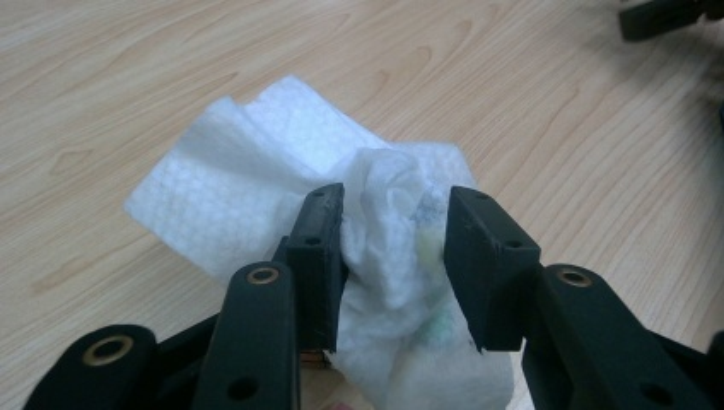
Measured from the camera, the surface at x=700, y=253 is 19.0 centimetres away.
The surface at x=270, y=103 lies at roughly 9.3 centimetres from the camera.
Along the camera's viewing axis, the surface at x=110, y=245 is 16.8 centimetres out.
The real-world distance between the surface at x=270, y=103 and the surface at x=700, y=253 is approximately 22.6 centimetres.
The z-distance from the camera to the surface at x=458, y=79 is 24.4 centimetres.
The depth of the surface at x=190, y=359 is 6.5 centimetres.
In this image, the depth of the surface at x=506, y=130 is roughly 22.4 centimetres.
